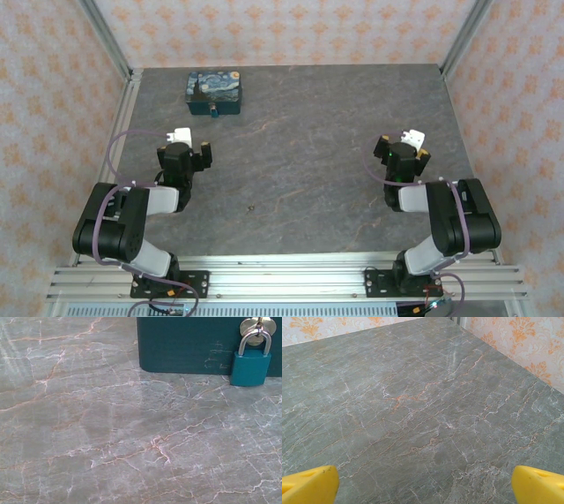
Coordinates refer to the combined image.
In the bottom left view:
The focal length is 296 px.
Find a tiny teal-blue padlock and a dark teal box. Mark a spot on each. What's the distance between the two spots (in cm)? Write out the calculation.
Tiny teal-blue padlock: at (250, 366), depth ~ 21.1 cm
Dark teal box: at (197, 330), depth ~ 20.5 cm
Gap across the image ~ 4.6 cm
Depth gap = 21.1 - 20.5 = 0.6 cm
Straight-line distance = sqrt(gap across the image**2 + depth gap**2) = sqrt(4.6**2 + 0.6**2) = 4.6 cm
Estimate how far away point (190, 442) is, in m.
0.20
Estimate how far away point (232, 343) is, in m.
0.21
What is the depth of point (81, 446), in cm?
20.1
